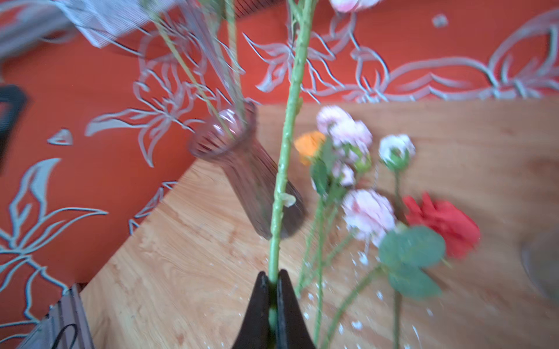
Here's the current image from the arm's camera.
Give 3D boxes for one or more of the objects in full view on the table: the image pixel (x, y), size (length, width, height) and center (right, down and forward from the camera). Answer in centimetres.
red rose: [461, 234], [7.2, 4.6, 5.3], [20.0, 6.5, 25.9] cm
white flower: [368, 212], [6.6, 5.4, 5.4], [13.3, 6.1, 29.7] cm
white flower: [396, 151], [5.4, 5.0, 4.4], [20.7, -3.1, 34.9] cm
white flower: [339, 169], [3.2, 2.8, 5.2], [11.7, 0.9, 35.4] cm
white flower: [356, 134], [6.6, 4.1, 8.5], [13.7, -4.8, 37.3] cm

